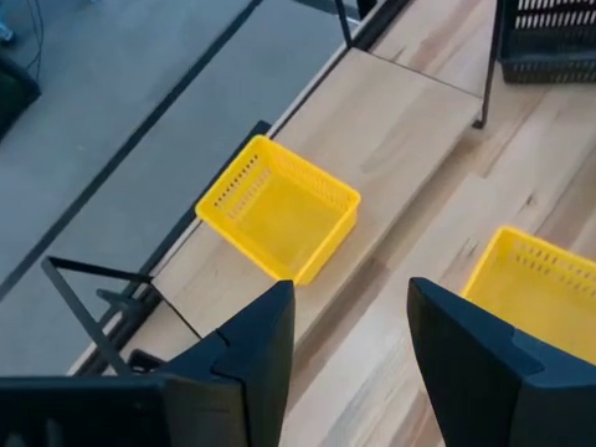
### distance camera the point at <178, 140>
(A) 307 cm
(B) 120 cm
(C) 192 cm
(C) 192 cm

### Give me the range from the camera to the point at <126, 87>.
(A) 703 cm
(B) 224 cm
(C) 480 cm
(D) 327 cm
(B) 224 cm

### Work out how far the point at <0, 328> is from the point at <570, 258>.
(A) 137 cm
(B) 223 cm
(B) 223 cm

### Are the camera and the point at <112, 247> separated by more than 350 cm?
(A) No
(B) Yes
(A) No

### please estimate depth for the point at <363, 96>
(A) 51 cm
(B) 81 cm
(A) 51 cm

### Now find how far the point at <126, 87> is from the point at <180, 183>.
(A) 82 cm
(B) 164 cm
(C) 41 cm
(D) 21 cm
(A) 82 cm

